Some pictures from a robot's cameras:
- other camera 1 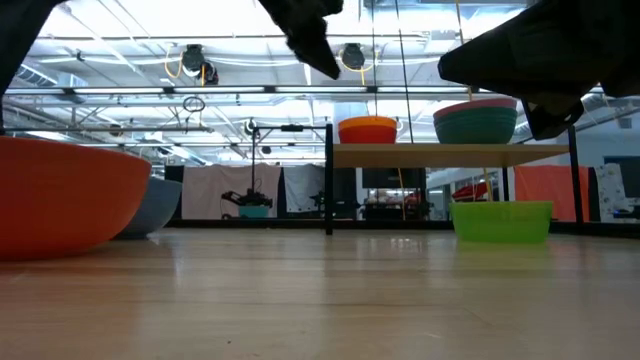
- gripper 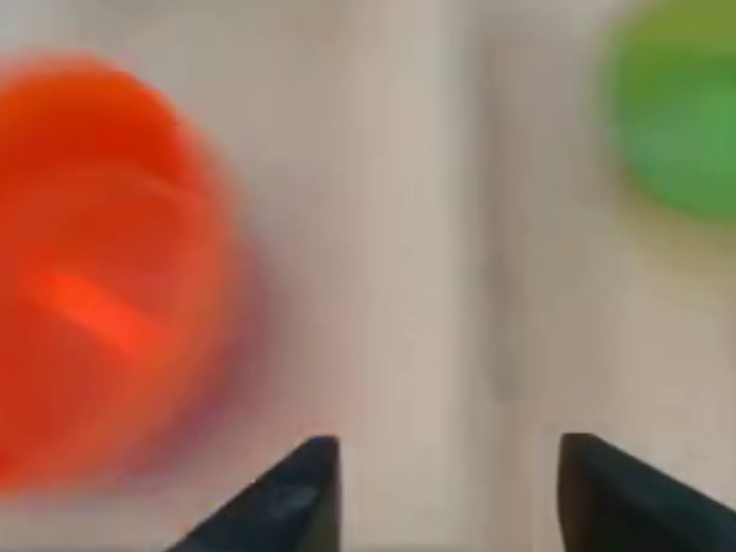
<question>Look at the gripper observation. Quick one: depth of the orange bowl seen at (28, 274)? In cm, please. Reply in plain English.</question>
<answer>Roughly 24.1 cm.</answer>
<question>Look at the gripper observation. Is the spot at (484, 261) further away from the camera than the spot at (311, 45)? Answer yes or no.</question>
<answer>yes</answer>
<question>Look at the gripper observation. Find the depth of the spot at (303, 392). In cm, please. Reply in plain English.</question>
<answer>Around 22.5 cm.</answer>
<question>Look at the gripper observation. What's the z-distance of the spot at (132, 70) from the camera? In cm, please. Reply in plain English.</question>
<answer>I'd say 28.3 cm.</answer>
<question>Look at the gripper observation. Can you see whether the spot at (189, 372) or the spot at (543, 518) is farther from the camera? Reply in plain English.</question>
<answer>The farther one is the spot at (543, 518).</answer>
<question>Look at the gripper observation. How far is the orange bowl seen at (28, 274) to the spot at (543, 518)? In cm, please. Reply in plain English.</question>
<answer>Approximately 22.6 cm.</answer>
